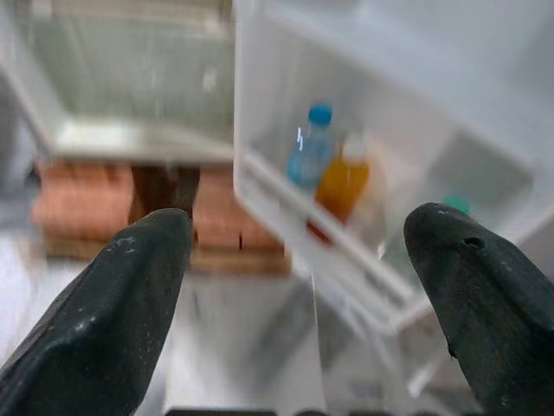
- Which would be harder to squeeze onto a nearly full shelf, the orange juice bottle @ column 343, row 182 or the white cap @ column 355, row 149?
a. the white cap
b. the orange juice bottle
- b
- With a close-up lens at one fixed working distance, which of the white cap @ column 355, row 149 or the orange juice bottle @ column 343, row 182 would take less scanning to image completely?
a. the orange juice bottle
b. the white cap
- b
